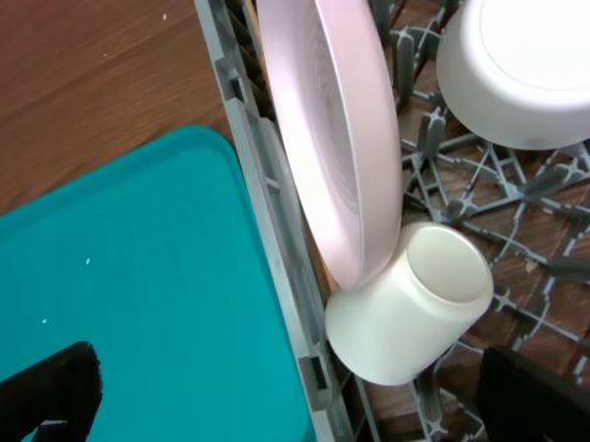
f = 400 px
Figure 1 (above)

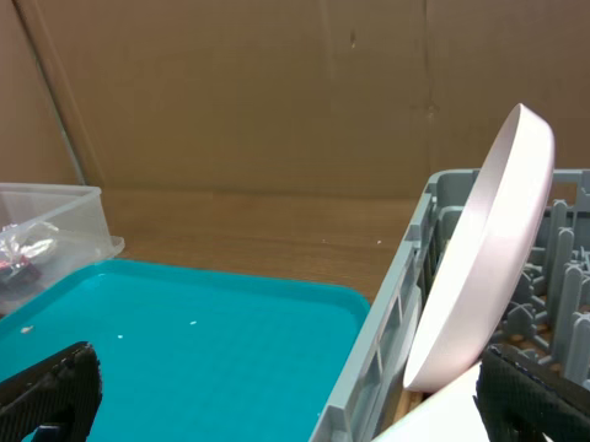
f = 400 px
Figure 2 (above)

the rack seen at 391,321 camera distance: 25.8 cm
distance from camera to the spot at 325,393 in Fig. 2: 31.7 cm
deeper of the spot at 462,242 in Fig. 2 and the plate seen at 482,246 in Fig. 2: the spot at 462,242 in Fig. 2
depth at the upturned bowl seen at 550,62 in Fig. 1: 20.7 cm
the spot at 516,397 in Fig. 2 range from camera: 8.1 cm
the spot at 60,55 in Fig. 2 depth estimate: 86.1 cm
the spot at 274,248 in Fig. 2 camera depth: 55.3 cm
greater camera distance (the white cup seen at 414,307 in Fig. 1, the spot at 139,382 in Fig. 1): the spot at 139,382 in Fig. 1
